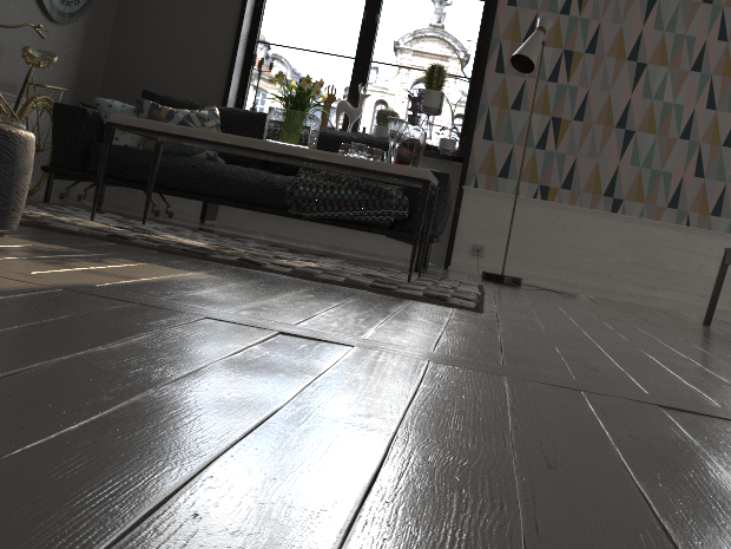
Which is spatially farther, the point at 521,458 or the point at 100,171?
the point at 100,171

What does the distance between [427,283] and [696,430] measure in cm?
265

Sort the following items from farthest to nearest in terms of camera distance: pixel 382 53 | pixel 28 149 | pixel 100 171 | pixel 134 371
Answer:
pixel 382 53
pixel 100 171
pixel 28 149
pixel 134 371

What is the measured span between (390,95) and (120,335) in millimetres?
37170

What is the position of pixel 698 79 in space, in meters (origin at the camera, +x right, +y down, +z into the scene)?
(2.34, -1.36, 7.15)

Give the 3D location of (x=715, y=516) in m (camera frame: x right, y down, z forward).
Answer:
(0.41, 0.28, 1.24)

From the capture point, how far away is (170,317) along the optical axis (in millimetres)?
2125

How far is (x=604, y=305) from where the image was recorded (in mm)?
6143

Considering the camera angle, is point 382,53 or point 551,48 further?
point 382,53

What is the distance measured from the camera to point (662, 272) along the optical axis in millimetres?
7230

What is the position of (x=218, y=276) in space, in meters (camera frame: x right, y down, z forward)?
(-0.45, 0.00, 3.27)

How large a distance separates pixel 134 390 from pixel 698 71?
258 inches

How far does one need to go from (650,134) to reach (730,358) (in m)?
3.73

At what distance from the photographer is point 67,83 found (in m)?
7.13

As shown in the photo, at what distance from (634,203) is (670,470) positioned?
6011 millimetres

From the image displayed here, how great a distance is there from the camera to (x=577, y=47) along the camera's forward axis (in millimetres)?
7240

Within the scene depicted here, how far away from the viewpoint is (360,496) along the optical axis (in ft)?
3.47

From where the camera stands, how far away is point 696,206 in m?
7.19

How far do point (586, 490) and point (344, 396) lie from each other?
0.45 meters

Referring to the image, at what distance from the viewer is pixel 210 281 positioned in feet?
10.1

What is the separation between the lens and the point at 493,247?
24.1 ft

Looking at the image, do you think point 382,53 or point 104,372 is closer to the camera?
point 104,372

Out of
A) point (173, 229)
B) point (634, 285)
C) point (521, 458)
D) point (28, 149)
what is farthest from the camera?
point (634, 285)
